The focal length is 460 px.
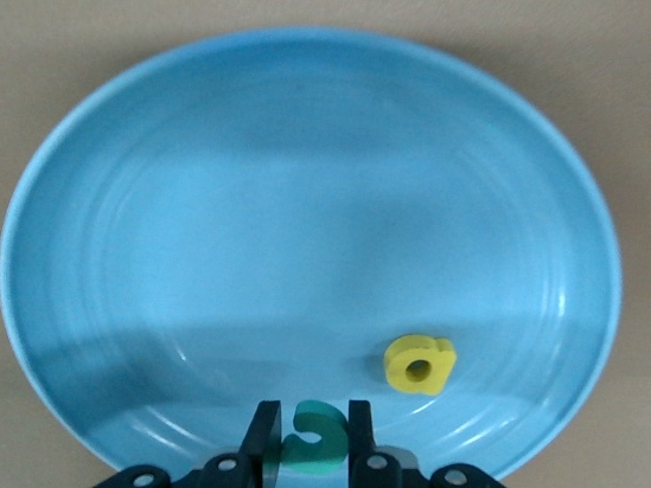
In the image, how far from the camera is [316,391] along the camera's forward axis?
0.626 feet

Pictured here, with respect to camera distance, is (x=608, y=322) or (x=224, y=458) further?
(x=608, y=322)

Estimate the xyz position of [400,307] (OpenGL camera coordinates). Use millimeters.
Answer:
(28, -24, -170)

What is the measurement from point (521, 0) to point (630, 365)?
153 millimetres

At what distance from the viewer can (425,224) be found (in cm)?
15.4

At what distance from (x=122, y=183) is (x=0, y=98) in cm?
4.3

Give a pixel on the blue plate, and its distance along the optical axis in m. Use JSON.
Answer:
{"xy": [195, 200], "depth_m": 0.152}

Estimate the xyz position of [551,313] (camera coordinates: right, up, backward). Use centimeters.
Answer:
(8.1, -2.5, -16.0)

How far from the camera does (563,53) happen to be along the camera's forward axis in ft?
0.431

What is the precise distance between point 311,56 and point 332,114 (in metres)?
0.020

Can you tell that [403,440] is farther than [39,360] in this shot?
Yes

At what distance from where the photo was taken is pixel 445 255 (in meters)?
0.159

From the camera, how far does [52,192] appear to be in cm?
13.4

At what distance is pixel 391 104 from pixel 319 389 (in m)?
0.118

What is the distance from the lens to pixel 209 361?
184mm

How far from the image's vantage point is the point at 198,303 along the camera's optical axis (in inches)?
6.73

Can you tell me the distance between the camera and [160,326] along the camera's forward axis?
175mm

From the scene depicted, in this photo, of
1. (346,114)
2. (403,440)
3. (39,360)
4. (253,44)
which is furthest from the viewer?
(403,440)
